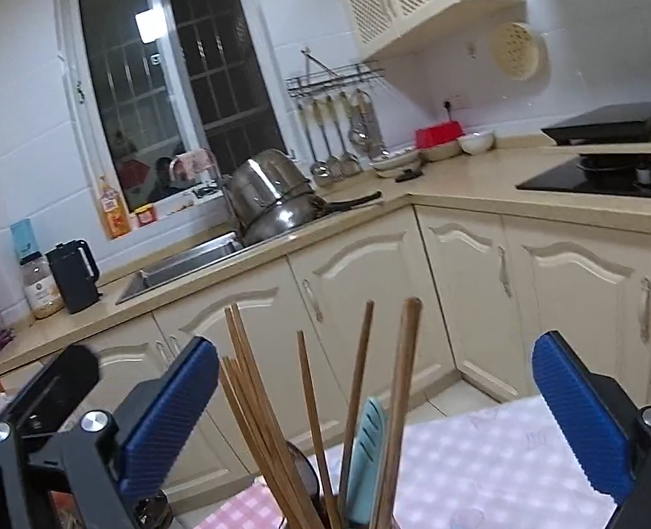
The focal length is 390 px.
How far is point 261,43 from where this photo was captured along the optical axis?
1546mm

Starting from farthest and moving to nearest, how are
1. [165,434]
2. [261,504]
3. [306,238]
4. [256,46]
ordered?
[256,46] → [306,238] → [261,504] → [165,434]

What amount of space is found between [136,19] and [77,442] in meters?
1.909

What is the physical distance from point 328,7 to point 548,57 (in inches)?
40.45

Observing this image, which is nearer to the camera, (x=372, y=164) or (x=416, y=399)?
(x=416, y=399)

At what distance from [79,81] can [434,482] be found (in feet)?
6.101

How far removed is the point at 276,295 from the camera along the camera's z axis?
3.739 feet

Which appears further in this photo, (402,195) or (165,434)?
(402,195)

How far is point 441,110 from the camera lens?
1.742 m

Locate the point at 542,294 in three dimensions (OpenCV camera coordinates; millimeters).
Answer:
(495, 79, 809)

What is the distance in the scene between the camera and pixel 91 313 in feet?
3.559

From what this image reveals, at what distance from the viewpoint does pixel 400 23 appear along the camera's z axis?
124.4 cm

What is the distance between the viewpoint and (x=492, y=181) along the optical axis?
983mm

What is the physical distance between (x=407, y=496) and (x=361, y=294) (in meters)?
0.911

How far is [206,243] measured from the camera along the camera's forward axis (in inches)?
60.46

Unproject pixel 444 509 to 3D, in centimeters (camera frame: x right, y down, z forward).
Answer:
(9.8, 22.5, 29.4)

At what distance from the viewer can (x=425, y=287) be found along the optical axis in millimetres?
1297

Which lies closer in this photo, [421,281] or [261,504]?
[261,504]

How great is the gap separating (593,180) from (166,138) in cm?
158.7

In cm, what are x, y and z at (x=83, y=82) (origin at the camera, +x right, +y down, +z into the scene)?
(-110.4, -75.0, 135.8)

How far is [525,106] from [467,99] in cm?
33.6

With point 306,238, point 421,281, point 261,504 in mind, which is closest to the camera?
point 261,504

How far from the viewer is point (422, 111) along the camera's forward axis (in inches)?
69.88
